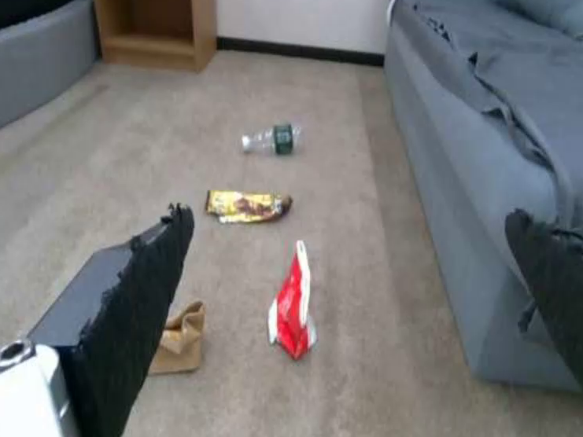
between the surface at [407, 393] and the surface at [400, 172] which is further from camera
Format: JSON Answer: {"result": "surface at [400, 172]"}
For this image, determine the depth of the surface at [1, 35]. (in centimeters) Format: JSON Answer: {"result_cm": 116.4}
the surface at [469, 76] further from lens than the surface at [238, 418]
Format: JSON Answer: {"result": true}
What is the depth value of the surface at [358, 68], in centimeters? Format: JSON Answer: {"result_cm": 185.6}
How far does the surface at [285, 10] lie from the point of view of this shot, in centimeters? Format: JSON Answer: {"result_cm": 183.9}
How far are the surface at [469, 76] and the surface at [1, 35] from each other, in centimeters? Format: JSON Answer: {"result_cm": 126.8}
